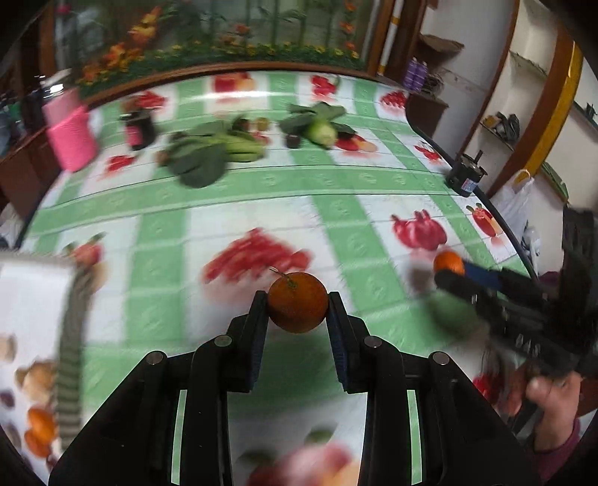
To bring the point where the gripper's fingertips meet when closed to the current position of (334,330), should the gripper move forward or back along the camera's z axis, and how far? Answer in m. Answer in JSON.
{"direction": "back", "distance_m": 0.038}

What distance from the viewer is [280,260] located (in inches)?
8.02

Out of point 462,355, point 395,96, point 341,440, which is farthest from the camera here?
point 395,96

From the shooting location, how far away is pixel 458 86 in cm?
99.4

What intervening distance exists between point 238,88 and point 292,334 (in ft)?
1.508

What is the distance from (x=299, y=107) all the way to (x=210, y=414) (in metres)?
0.404

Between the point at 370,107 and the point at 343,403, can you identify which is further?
the point at 370,107

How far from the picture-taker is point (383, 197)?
0.282 metres

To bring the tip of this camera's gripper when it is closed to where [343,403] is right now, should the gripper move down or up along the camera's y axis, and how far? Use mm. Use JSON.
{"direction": "down", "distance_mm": 80}

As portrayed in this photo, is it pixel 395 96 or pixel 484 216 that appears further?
pixel 395 96

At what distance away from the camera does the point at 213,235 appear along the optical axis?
0.210 meters

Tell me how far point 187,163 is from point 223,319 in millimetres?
198

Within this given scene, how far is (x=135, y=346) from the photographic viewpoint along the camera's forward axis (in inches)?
5.36

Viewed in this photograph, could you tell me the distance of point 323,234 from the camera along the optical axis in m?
0.228

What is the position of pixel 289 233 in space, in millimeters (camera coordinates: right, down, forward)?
(-7, -11, 223)

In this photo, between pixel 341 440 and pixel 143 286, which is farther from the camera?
pixel 143 286

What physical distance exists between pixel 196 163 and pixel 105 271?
164 mm

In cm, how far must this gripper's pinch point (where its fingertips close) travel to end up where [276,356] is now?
5.4

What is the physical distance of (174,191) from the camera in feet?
0.787

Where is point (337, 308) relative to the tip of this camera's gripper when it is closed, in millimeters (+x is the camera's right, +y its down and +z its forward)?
(19, -5, -28)

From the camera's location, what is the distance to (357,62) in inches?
39.35

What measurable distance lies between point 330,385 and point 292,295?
94 millimetres

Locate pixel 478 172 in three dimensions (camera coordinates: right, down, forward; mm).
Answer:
(313, -123, 290)

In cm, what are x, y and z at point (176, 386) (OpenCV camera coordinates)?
(-4.2, 5.0, 6.1)

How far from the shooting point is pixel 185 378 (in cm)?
6.3

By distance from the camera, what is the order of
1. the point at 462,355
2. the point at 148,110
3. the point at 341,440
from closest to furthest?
the point at 341,440 < the point at 462,355 < the point at 148,110

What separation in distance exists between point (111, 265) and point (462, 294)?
12.11 inches
